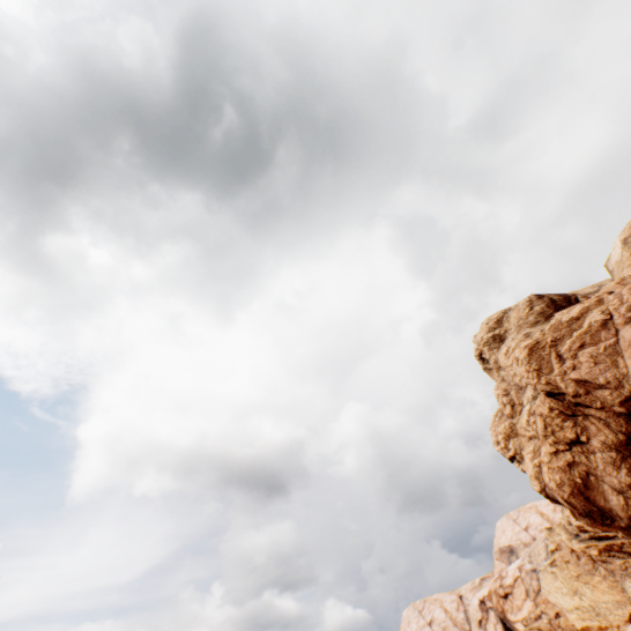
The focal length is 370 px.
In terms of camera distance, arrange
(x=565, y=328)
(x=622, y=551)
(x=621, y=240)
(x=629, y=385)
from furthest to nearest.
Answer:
(x=622, y=551) → (x=621, y=240) → (x=565, y=328) → (x=629, y=385)

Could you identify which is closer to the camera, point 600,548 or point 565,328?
point 565,328

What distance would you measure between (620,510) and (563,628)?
7013 cm

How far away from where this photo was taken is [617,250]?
30496 mm

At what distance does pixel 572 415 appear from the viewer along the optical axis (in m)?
21.0

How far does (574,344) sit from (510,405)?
772 centimetres

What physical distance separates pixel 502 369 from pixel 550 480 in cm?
1068

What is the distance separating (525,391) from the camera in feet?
85.8

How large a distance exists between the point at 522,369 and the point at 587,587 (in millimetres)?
60622

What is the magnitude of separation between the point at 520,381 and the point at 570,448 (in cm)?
631

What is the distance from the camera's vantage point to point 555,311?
108 feet

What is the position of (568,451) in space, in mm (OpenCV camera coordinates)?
(14746, 7930, 21022)

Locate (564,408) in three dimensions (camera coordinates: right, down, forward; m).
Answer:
(14.64, 5.51, 21.29)

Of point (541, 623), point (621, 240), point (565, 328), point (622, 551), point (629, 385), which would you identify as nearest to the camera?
point (629, 385)

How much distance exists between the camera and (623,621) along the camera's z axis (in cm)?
5102

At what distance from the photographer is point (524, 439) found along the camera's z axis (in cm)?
2531

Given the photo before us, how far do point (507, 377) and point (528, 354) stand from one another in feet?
24.9

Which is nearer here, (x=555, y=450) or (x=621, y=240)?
(x=555, y=450)

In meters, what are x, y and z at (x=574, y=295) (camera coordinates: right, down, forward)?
(23.37, -1.60, 33.18)

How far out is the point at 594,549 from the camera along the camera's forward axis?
52.6 metres

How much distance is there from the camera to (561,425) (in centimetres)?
2137

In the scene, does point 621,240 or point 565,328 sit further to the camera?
point 621,240

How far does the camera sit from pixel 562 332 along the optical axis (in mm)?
22149
